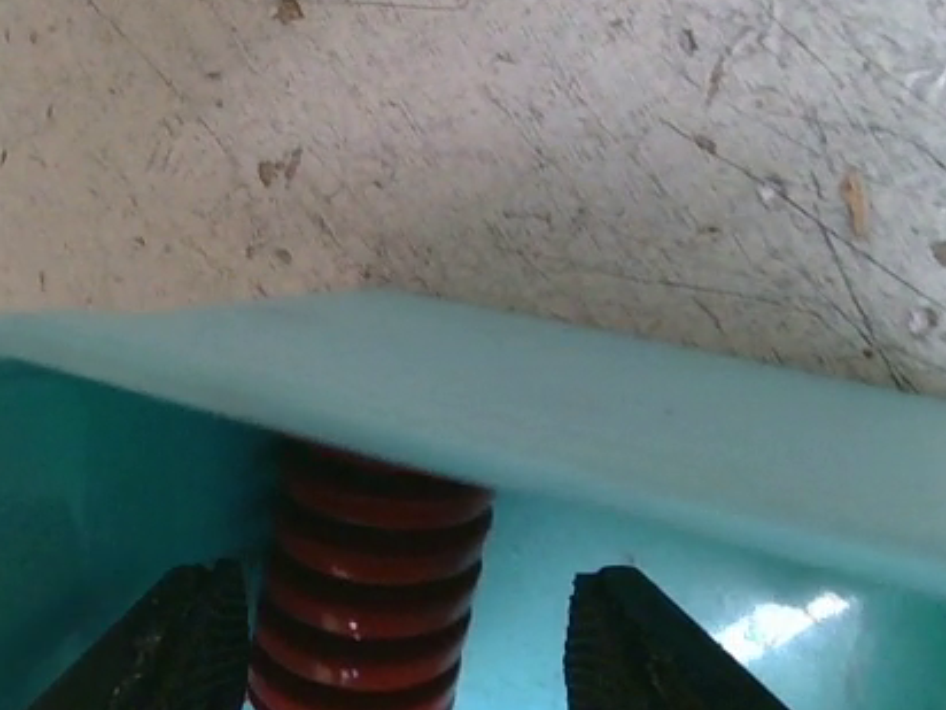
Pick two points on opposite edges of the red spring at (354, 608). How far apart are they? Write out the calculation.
Actual size ≈ 2.5 cm
Opposite edges: (265, 590), (466, 632)
Size in the image = sqrt((466 - 265)^2 + (632 - 590)^2) = 205 px
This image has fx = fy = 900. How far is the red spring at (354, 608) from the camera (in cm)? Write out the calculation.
Distance = focal length * actual size / size in the image = 900 * 2.5 / 205 = 11.0 cm
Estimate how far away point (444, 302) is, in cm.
12.8
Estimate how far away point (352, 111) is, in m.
0.131
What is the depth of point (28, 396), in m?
0.079
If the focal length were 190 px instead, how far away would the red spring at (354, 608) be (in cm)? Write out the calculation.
Distance = focal length * actual size / size in the image = 190 * 2.5 / 205 = 2.3 cm
